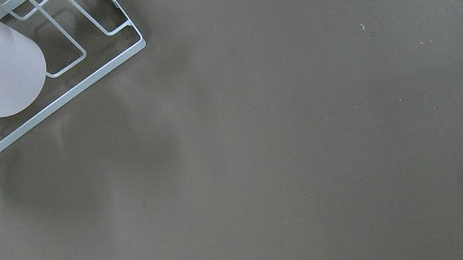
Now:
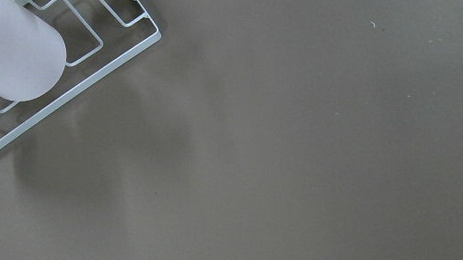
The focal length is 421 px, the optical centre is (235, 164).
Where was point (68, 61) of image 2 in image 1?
[50, 72]
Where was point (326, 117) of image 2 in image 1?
[316, 123]
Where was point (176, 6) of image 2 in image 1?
[160, 13]
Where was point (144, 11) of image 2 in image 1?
[127, 18]
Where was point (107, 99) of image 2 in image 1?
[92, 109]
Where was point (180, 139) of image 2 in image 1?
[168, 150]
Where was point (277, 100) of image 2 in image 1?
[266, 106]
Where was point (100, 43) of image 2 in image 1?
[82, 53]
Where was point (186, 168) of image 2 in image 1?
[174, 179]
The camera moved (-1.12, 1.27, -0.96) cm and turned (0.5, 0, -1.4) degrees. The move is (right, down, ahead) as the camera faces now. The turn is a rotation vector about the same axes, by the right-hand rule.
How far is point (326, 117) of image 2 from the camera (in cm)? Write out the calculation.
Match in image 1: (316, 123)
Lens distortion: small
Without the rotation = (316, 123) rotated by (-0.5, 0, 1.4) degrees = (317, 129)
Shift in y = 129 − 117 = 12 px
Pixels from centre = 129 − 164 = -35 px
Depth = (focal length × move down − pixels from centre × move ahead) / shift = (421 × 1.27 − (-35) × (-0.96)) / 12 = (534.67 − 33.6) / 12 = 501.07 / 12 = 41.8 cm
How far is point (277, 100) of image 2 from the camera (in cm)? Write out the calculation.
Match in image 1: (266, 106)
Lens distortion: small
Without the rotation = (266, 106) rotated by (-0.5, 0, 1.4) degrees = (267, 111)
Shift in y = 111 − 100 = 11 px
Pixels from centre = 111 − 164 = -53 px
Depth = (focal length × move down − pixels from centre × move ahead) / shift = (421 × 1.27 − (-53) × (-0.96)) / 11 = (534.67 − 50.88) / 11 = 483.79 / 11 = 44.0 cm
